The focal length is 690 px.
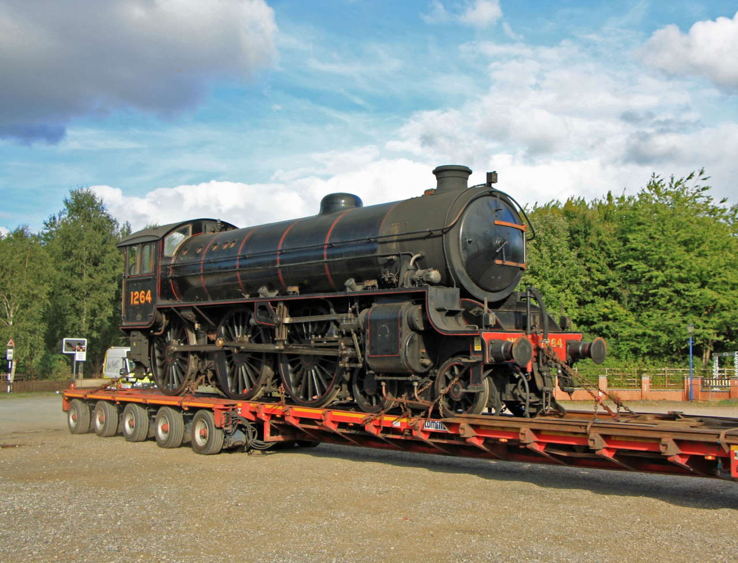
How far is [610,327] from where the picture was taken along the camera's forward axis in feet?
98.1

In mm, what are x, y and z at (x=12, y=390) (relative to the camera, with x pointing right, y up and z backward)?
(-17176, -5243, -33219)

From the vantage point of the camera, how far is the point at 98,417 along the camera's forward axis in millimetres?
15266

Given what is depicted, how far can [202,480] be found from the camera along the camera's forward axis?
31.4ft

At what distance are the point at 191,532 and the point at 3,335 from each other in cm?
3379

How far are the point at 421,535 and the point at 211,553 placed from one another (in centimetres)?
196

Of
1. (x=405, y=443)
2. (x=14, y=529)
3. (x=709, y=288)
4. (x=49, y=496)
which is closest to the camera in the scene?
(x=14, y=529)

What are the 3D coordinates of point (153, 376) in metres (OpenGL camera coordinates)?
(-4.86, -2.13, -15.48)

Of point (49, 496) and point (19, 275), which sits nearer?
point (49, 496)

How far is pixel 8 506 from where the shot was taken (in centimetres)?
816

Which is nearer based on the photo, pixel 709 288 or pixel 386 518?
pixel 386 518

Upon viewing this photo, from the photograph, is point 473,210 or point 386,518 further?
point 473,210

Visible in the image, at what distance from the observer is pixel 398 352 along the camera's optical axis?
960cm

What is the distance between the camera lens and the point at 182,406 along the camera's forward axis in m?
12.8

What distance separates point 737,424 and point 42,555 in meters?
8.07

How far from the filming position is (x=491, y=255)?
1046cm

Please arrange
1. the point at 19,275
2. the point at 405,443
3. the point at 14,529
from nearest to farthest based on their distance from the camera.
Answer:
the point at 14,529 → the point at 405,443 → the point at 19,275

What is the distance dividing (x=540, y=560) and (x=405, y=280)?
5.04m

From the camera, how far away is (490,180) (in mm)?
10773

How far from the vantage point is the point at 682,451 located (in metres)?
7.20

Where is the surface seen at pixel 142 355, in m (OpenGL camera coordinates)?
(-4.99, -1.62, -15.18)

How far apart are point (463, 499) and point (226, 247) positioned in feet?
24.6

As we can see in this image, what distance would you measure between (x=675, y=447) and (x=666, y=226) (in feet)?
81.1
